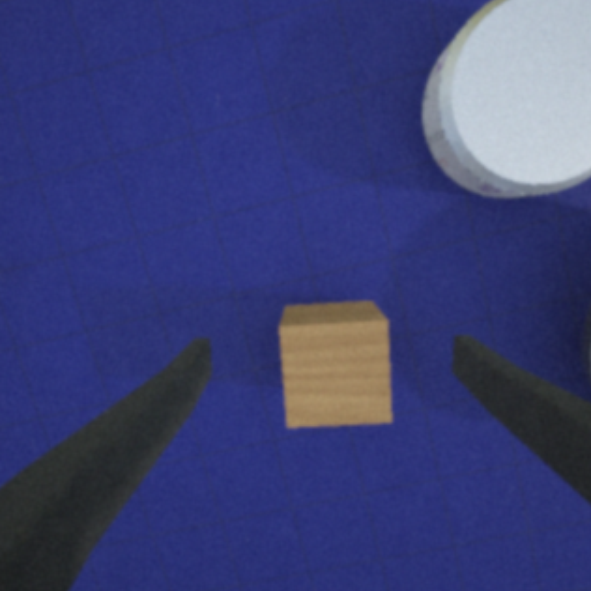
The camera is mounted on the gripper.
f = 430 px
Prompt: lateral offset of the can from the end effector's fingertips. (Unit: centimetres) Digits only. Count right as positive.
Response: +8.7

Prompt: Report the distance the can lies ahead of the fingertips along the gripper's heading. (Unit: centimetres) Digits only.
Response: 5.5

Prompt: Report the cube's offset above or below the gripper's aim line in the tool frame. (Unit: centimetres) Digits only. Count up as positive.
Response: -1.9

